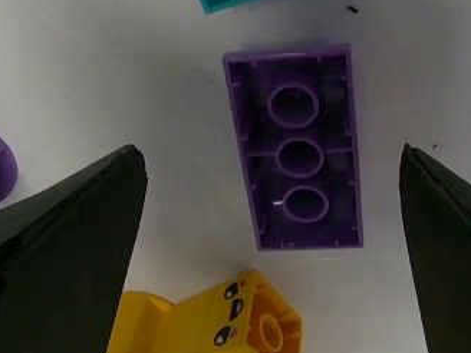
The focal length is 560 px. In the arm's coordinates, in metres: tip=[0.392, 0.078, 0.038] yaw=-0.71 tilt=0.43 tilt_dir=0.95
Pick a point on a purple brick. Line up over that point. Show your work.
Purple brick: at (292, 108)
Where the gripper would land: (271, 155)
Gap right in the image ~ 0.006 m
Gap up in the image ~ 0.013 m
Image right, in the arm's axes = (cos(yaw), sin(yaw)) = (cos(-0.71), sin(-0.71)) = (0.758, -0.652)
Image up, in the arm's axes = (-sin(yaw), cos(yaw)) = (0.652, 0.758)
Move = gap right * image right + gap up * image up = 0.006 * (0.758, -0.652) + 0.013 * (0.652, 0.758) = (0.013, 0.006) m
New position = tip + move = (0.392, 0.078) + (0.013, 0.006) = (0.405, 0.084) m
Length of the move = sqrt(0.013**2 + 0.006**2) = 0.014 m
Lined up to begin with (within 0.02 m)? 0.014 < 0.02, so yes
